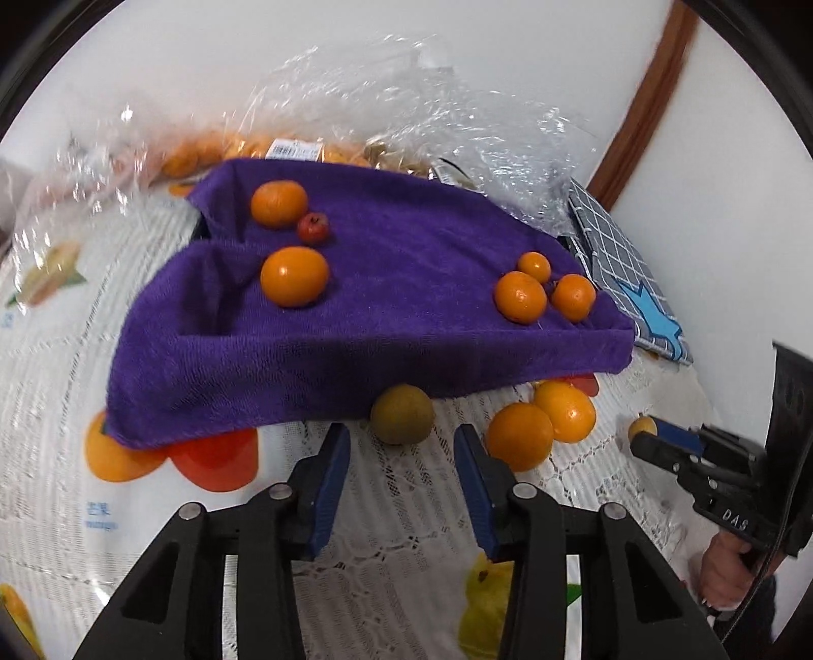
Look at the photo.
Does the yellow fruit at (402, 416) measure less than 0.5 inches from side to side?
no
Estimate depth: the purple towel. Tell me briefly.
About 3.7 inches.
Which sits in front relative to the camera, the yellow fruit at (402, 416) or the small red fruit at (311, 230)? Tell me briefly.
The yellow fruit, I think.
